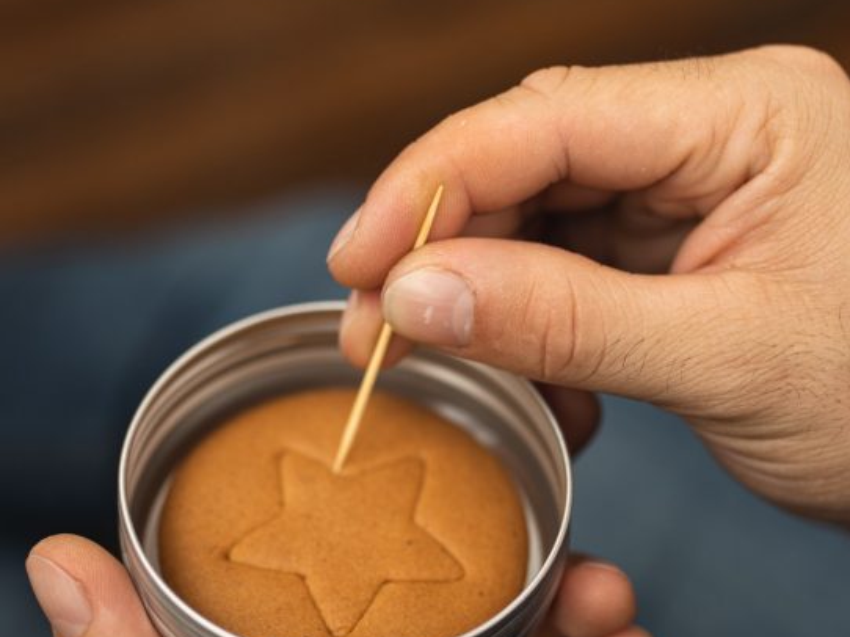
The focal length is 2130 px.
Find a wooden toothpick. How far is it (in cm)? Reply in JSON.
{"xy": [380, 352], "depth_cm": 40.3}
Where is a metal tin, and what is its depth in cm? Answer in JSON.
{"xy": [322, 364], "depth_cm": 43.6}
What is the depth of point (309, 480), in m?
0.41
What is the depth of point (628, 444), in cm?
54.3
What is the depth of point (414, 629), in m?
0.39
